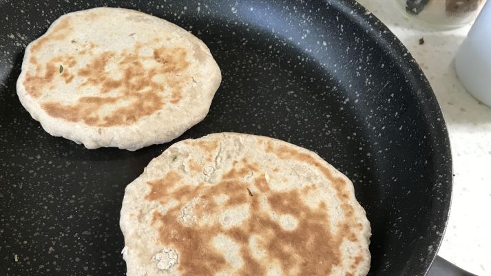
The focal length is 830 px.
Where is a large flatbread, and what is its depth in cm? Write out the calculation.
Position in the image: (242, 240)
Edges: (120, 224), (368, 257)
Apparent size = √((368 - 120)² + (257 - 224)²) = 250 px
Physical size ≈ 12.2 cm
Distance from the camera = focal length × physical size / apparent size = 830 × 12.2 / 250 = 40.5 cm
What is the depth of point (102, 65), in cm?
46.6
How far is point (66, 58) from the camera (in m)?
0.468
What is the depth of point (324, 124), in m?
0.459
